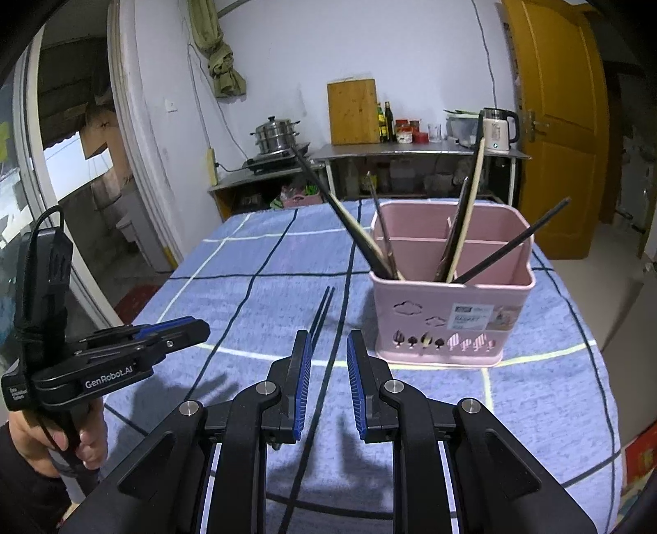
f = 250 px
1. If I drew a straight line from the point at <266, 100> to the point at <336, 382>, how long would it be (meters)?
It comes to 1.797 m.
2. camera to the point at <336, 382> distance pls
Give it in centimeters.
Roughly 24.7 cm from the viewpoint.
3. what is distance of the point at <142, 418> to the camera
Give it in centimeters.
I'd estimate 22.3 cm.
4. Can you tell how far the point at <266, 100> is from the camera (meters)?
It's roughly 1.393 m from the lens.
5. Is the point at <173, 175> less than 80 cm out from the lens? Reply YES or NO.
NO
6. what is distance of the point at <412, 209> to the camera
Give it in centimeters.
About 24.4 cm from the camera.
